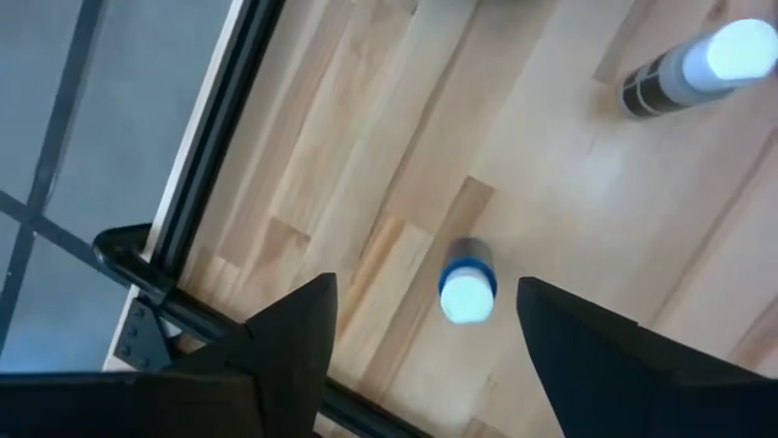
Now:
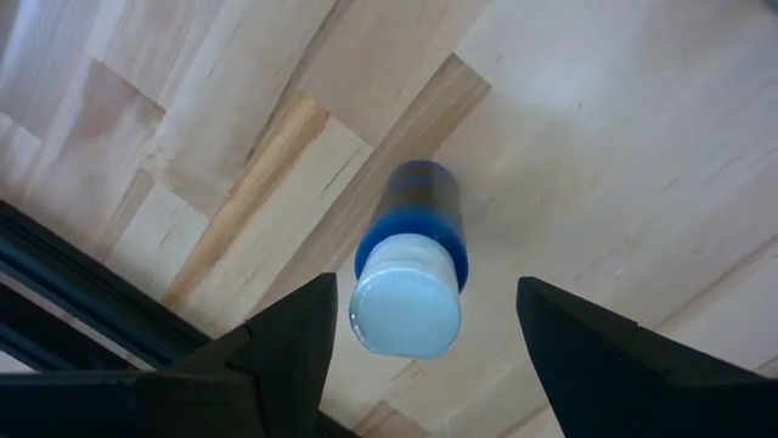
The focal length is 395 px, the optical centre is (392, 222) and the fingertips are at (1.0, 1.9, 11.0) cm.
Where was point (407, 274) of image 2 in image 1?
[465, 280]
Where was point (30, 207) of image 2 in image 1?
[230, 311]
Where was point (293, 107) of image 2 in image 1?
[384, 221]
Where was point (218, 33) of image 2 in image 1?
[340, 190]
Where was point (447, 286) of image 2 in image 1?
[485, 284]
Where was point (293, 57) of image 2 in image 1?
[381, 194]
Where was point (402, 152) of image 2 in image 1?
[451, 235]
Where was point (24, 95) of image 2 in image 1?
[233, 244]
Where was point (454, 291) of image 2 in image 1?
[490, 292]
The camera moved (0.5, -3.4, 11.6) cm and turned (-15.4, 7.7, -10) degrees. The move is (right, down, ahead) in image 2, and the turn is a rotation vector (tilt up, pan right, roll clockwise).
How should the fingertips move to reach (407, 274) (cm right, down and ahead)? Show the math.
Same point in image 1: (465, 280)
Lens distortion: small
Without the rotation = (465, 280) rotated by (15.4, -7.7, 10) degrees = (409, 180)
Parallax in y = 180 - 274 = -94 px
Pixels from centre = 180 - 222 = -42 px
Depth = (focal length × move down - pixels from centre × move ahead) / parallax = (395 × (-3.4) - (-42) × 11.6) / (-94) = (-1343 - (-487.2)) / (-94) = -855.8 / (-94) = 9.1 cm
Right of the camera = (x - centre x) × depth / focal length = (407 - 392) × 9.1 / 395 = 0.3 cm
Down from the camera = (y - centre y) × depth / focal length = (274 - 222) × 9.1 / 395 = 1.2 cm
Offset = (right, down, depth) - fingertips = (0.3, 1.2, 9.1) - (1.0, 1.9, 11.0) = (-0.7, -0.7, -1.9) cm
Would the fingertips close on that exact spot? maybe
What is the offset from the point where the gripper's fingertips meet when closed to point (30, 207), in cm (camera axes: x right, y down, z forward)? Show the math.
Same point in image 1: (230, 311)
Lens distortion: small
Without the rotation = (230, 311) rotated by (15.4, -7.7, 10) degrees = (162, 170)
Parallax in x = 162 - 30 = 132 px
Pixels from centre = 162 - 392 = -230 px
Depth = (focal length × move right - pixels from centre × move ahead) / parallax = (395 × 0.5 - (-230) × 11.6) / 132 = (197.5 - (-2668)) / 132 = 2865.5 / 132 = 21.7 cm
Right of the camera ≈ -20.1 cm
Down from the camera ≈ -0.9 cm
Offset = (right, down, depth) - fingertips = (-20.1, -0.9, 21.7) - (1.0, 1.9, 11.0) = (-21.1, -2.8, 10.7) cm
Would the fingertips close on that exact spot? no
